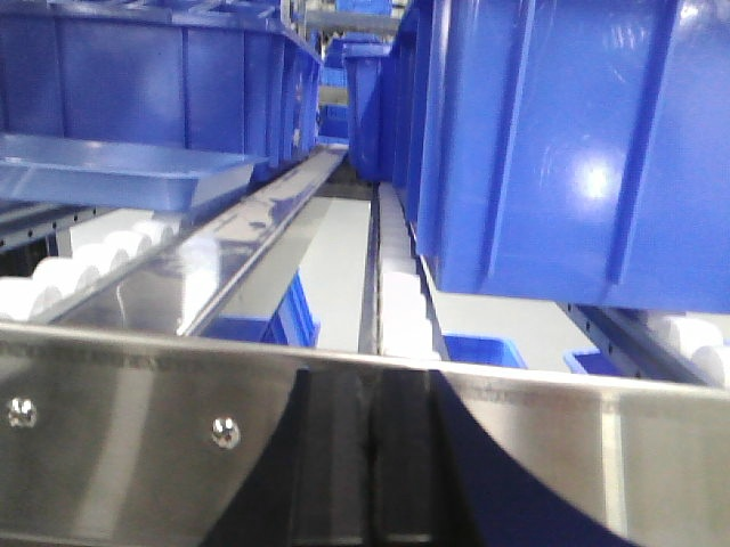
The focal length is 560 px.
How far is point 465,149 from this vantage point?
0.933ft

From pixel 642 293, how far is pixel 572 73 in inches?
4.74

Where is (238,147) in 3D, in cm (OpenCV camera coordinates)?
(-13.5, -11.5, 60.6)

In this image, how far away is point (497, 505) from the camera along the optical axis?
69 millimetres

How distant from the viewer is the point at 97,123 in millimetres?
606

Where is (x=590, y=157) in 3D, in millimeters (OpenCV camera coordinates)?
(111, -48, 279)

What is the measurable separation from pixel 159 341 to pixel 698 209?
267 millimetres

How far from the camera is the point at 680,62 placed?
26.8 centimetres

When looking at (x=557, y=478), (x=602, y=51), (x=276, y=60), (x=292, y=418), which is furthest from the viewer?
(x=276, y=60)

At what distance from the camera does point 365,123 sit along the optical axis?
2.265 feet

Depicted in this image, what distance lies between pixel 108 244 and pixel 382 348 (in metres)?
0.180

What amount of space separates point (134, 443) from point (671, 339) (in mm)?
275

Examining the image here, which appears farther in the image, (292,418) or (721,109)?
(721,109)

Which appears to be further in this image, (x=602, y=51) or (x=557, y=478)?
(x=602, y=51)

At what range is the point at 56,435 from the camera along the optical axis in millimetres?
185

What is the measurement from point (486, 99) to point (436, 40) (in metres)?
0.038

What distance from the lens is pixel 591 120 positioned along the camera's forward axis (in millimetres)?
277

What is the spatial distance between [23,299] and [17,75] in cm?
47.4

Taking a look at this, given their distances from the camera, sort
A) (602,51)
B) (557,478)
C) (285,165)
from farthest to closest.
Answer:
1. (285,165)
2. (602,51)
3. (557,478)

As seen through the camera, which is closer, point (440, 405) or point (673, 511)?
point (440, 405)

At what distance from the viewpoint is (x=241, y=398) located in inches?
7.23

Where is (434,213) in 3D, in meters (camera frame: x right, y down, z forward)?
(0.039, -0.023, 0.321)

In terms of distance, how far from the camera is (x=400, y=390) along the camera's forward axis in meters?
0.102
